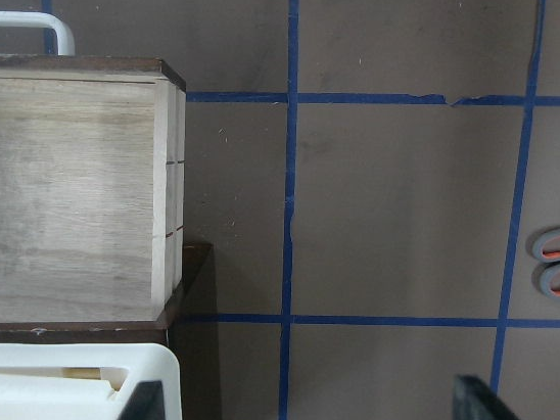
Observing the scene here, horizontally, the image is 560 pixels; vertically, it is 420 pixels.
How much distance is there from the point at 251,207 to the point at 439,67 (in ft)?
0.77

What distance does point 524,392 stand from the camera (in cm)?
54.3

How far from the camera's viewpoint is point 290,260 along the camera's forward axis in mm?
512

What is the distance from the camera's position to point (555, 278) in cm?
51.7

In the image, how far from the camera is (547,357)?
0.54 meters

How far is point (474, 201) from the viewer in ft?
1.65

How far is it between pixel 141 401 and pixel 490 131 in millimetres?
457

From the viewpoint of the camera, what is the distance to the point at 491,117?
1.591 ft

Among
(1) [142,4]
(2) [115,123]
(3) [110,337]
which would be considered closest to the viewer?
(3) [110,337]

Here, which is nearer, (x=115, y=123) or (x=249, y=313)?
(x=115, y=123)

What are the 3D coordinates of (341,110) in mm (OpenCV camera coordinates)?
(62, -100, 483)

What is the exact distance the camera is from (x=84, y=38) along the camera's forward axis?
46.8 cm

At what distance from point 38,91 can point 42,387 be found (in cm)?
21.5

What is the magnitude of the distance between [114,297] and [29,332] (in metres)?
0.09

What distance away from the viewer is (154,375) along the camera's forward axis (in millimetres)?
278

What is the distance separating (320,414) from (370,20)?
16.92 inches

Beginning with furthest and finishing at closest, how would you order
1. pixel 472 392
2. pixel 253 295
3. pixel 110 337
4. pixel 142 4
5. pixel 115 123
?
pixel 253 295
pixel 142 4
pixel 115 123
pixel 110 337
pixel 472 392

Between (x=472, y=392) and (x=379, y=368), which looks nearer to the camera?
(x=472, y=392)

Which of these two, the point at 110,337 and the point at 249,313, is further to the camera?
the point at 249,313

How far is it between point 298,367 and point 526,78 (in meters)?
0.39

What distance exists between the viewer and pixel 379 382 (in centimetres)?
53.9

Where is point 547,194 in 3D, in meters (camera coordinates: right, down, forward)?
(0.278, -0.016, 0.500)

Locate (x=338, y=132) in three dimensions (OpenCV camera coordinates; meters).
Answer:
(0.060, -0.079, 0.487)
